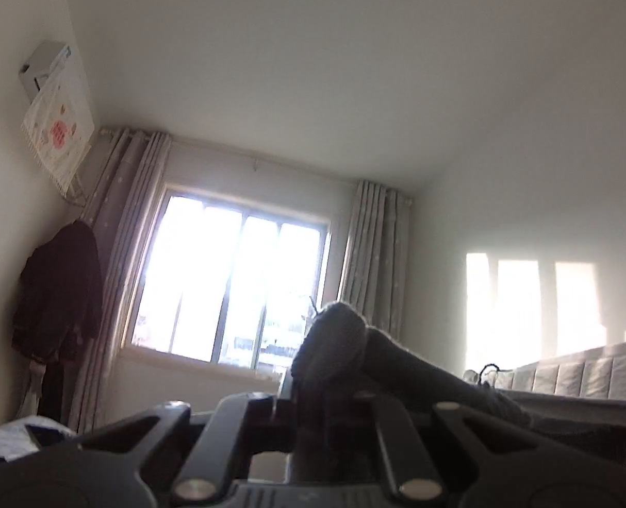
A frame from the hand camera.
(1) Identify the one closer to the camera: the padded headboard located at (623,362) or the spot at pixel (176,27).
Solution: padded headboard located at (623,362)
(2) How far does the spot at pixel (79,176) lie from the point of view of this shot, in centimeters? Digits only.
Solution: 253.7
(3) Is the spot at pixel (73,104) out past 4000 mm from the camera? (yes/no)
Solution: No
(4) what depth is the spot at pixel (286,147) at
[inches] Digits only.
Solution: 115.6
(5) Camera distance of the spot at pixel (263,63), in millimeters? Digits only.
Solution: 2154
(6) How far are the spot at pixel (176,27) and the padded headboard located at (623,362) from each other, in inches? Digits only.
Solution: 105.3
